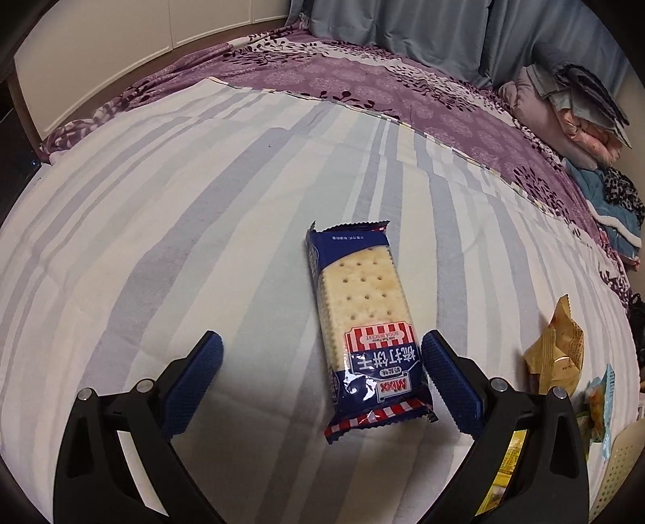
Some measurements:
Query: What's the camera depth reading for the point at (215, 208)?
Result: 17.0 cm
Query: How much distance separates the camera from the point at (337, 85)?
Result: 48.7 cm
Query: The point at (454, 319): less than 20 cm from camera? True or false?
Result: true
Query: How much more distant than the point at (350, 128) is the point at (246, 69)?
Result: 13.5 cm
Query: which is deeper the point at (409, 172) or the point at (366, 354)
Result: the point at (409, 172)
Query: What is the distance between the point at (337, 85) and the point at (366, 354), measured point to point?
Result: 60.7 cm
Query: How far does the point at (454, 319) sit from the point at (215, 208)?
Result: 18.6 cm
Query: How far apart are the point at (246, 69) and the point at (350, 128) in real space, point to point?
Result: 41.7 cm
